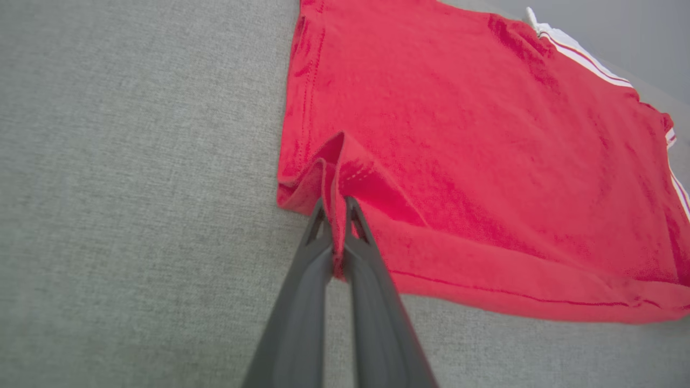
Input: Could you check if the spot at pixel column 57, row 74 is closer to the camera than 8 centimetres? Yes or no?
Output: no
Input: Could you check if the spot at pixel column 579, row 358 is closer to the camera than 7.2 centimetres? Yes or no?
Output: no
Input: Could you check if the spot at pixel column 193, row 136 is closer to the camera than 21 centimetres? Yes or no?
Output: yes
